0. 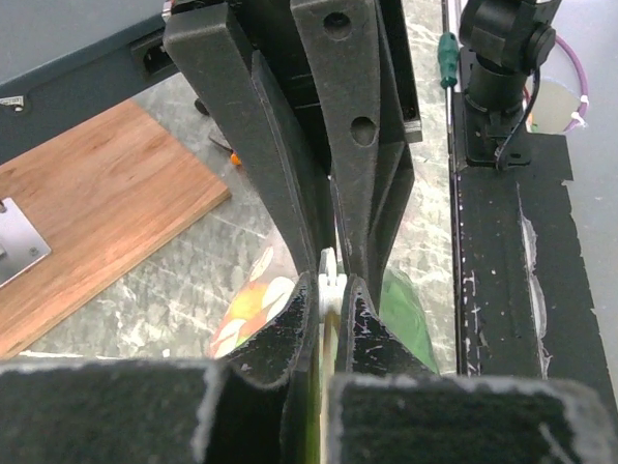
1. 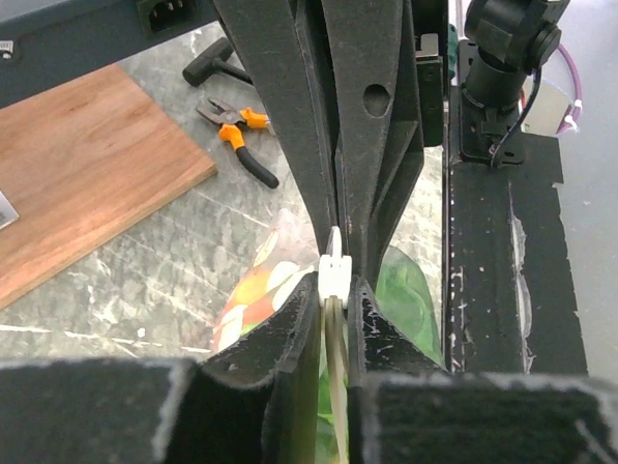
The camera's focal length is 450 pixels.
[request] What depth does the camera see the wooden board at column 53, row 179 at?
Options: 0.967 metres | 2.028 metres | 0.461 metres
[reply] 0.461 metres
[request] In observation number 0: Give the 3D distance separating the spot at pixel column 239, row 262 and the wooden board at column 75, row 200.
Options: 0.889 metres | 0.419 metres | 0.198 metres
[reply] 0.198 metres
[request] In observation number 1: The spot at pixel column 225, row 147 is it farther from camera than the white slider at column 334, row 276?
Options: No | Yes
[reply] Yes
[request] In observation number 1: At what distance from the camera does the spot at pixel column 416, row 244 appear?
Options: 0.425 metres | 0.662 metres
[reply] 0.425 metres
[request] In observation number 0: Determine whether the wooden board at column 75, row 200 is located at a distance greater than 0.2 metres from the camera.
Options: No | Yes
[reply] Yes
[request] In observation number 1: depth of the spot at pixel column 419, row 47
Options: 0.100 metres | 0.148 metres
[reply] 0.148 metres
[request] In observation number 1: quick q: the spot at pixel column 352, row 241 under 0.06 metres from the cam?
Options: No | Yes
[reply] No
